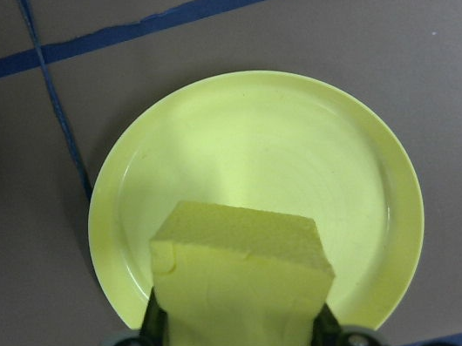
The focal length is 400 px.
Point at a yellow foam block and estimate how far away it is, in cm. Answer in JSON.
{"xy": [240, 296], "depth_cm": 13.0}
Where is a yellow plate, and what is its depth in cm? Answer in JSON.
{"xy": [184, 161], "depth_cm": 24.2}
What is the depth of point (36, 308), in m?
0.28
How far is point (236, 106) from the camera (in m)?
0.23
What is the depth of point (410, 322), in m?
0.27
